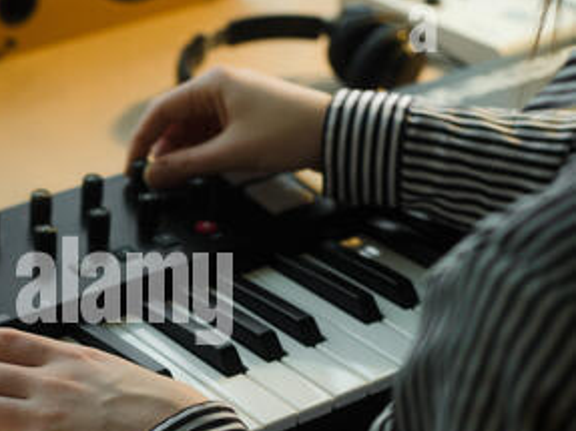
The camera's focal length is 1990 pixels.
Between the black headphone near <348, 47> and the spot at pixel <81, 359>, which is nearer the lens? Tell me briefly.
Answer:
That would be the spot at pixel <81, 359>.
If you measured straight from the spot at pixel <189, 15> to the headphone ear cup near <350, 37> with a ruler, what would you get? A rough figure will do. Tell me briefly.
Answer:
0.2 meters or so.
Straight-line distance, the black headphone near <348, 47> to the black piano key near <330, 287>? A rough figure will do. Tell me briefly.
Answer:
Around 0.3 meters, point to point.
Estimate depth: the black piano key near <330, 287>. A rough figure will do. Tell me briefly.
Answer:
Roughly 1.3 meters from the viewpoint.
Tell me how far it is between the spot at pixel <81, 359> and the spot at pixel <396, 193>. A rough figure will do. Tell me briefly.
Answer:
0.3 meters or so.
